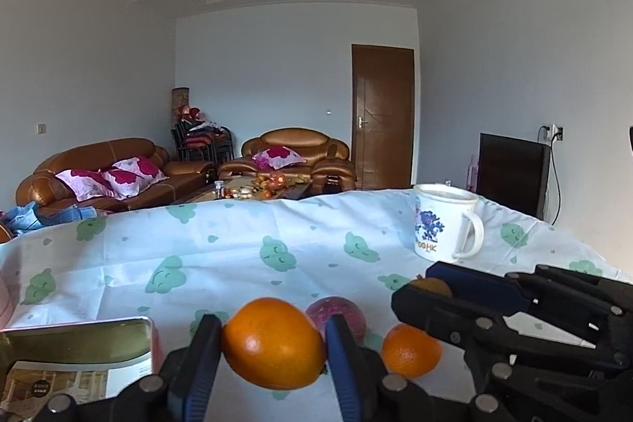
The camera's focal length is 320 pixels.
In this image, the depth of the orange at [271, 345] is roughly 104 millimeters.
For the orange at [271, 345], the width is 38 millimeters.
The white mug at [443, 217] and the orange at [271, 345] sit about 363 millimeters from each other.
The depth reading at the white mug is 377 millimeters.
